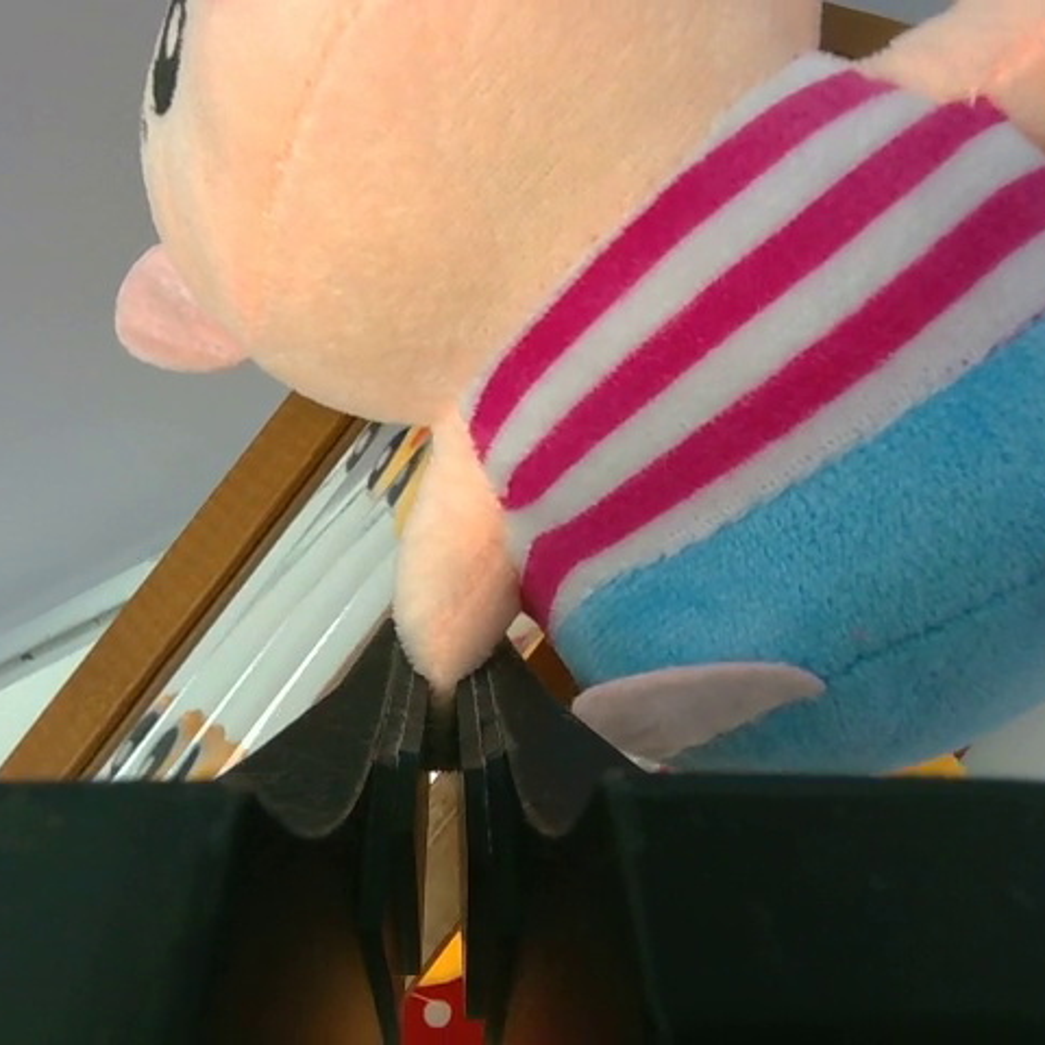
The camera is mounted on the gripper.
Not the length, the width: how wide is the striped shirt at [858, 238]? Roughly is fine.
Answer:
3 cm
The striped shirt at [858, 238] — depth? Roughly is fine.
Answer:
9 cm
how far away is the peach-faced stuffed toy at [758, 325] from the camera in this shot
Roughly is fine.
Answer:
9 cm
